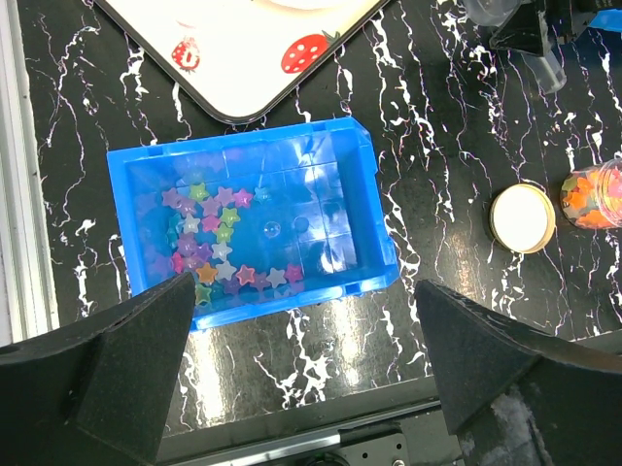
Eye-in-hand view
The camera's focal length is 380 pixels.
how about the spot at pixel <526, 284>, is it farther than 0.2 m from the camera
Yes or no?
yes
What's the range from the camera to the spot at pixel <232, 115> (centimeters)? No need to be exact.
41 cm
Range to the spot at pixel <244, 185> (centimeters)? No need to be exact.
42 cm
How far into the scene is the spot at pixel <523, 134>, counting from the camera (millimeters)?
485 mm
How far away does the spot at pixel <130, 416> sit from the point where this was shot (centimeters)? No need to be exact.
10 cm
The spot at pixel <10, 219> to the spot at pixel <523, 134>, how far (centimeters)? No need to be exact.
60 cm
